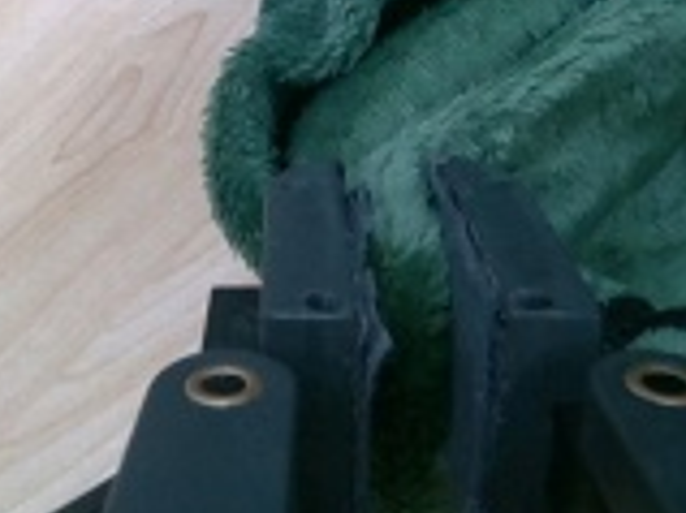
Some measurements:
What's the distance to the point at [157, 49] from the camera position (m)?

0.27 m from the camera.

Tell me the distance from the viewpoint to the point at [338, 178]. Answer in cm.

Maybe 10 cm.

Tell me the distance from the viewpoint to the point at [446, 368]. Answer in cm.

That's 9 cm.

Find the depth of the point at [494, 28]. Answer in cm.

11 cm.

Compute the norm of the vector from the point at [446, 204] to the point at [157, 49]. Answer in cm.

They're about 19 cm apart.

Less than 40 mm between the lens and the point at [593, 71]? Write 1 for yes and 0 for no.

0

